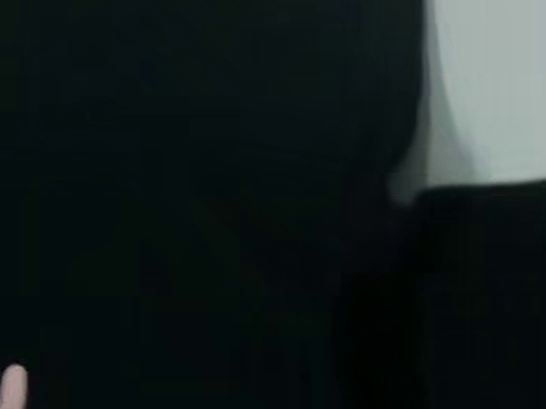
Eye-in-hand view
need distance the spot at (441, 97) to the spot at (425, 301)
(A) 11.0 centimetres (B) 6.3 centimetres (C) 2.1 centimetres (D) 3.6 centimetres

B

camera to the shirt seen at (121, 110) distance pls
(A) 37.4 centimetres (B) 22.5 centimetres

A

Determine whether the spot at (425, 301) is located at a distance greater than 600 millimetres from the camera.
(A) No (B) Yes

A

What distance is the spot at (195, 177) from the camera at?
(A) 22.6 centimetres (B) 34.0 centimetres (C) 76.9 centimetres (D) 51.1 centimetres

B

